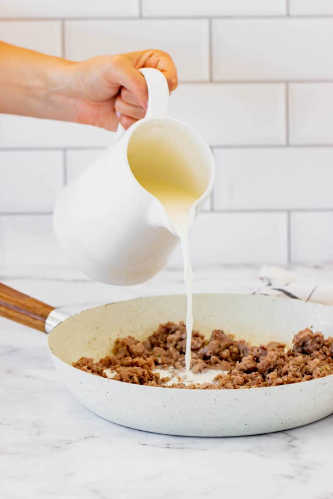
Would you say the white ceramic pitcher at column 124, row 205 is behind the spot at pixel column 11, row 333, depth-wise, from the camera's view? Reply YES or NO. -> NO
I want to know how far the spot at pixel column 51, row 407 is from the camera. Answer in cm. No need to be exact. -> 77 cm
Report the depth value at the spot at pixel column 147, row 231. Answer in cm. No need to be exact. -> 80 cm
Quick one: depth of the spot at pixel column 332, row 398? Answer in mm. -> 713 mm
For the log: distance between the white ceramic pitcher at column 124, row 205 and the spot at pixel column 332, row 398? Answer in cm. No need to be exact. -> 22 cm
